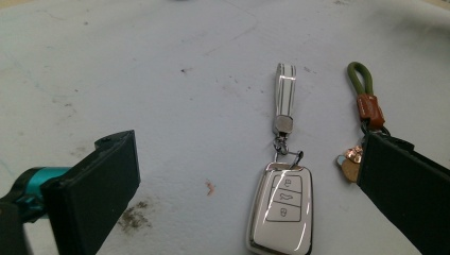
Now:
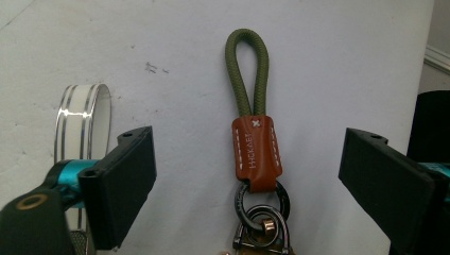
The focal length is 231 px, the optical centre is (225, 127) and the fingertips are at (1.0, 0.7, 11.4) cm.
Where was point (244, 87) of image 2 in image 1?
[360, 85]
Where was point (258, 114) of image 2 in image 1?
[369, 95]
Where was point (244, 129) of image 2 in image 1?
[364, 99]
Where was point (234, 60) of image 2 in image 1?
[354, 74]
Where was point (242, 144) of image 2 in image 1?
[364, 105]
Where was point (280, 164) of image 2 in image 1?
[383, 118]
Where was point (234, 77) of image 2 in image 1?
[354, 81]
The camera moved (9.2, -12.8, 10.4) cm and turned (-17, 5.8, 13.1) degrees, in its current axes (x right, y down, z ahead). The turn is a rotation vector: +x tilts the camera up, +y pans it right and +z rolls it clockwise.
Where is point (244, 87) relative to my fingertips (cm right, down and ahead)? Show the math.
Same point in image 1: (360, 85)
Lens distortion: small
Without the rotation = (360, 85) rotated by (17, -5.8, -13.1) degrees = (323, -18)
Disparity in y = -18 - 87 = -105 px
Pixels from centre = -18 - 127 = -145 px
Depth = (focal length × move down - pixels from centre × move ahead) / disparity = (231 × (-12.8) - (-145) × 10.4) / (-105) = (-2956.8 - (-1508)) / (-105) = -1448.8 / (-105) = 13.8 cm
Right of the camera = (x - centre x) × depth / focal length = (244 - 225) × 13.8 / 231 = 1.1 cm
Down from the camera = (y - centre y) × depth / focal length = (87 - 127) × 13.8 / 231 = -2.4 cm
Offset = (right, down, depth) - fingertips = (1.1, -2.4, 13.8) - (1.0, 0.7, 11.4) = (0.1, -3.1, 2.4) cm
Between the fingers? no
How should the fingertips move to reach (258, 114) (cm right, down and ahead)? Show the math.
Same point in image 1: (369, 95)
Lens distortion: small
Without the rotation = (369, 95) rotated by (17, -5.8, -13.1) degrees = (333, -8)
Disparity in y = -8 - 114 = -122 px
Pixels from centre = -8 - 127 = -135 px
Depth = (focal length × move down - pixels from centre × move ahead) / disparity = (231 × (-12.8) - (-135) × 10.4) / (-122) = (-2956.8 - (-1404)) / (-122) = -1552.8 / (-122) = 12.7 cm
Right of the camera = (x - centre x) × depth / focal length = (258 - 225) × 12.7 / 231 = 1.8 cm
Down from the camera = (y - centre y) × depth / focal length = (114 - 127) × 12.7 / 231 = -0.7 cm
Offset = (right, down, depth) - fingertips = (1.8, -0.7, 12.7) - (1.0, 0.7, 11.4) = (0.8, -1.4, 1.3) cm
Between the fingers? no
